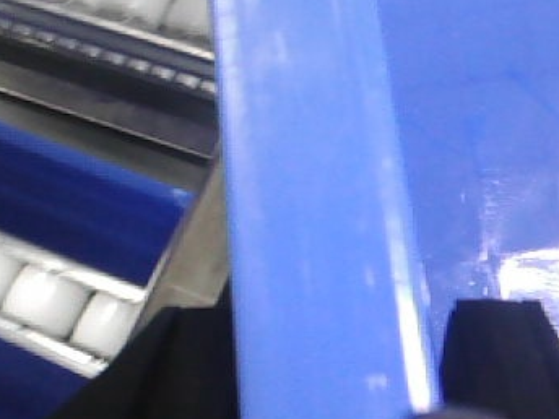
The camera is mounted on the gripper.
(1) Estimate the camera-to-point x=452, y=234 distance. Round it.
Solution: 26 centimeters
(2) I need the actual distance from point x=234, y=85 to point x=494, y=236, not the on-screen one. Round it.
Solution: 17 centimeters
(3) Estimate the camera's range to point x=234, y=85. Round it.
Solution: 11 centimeters
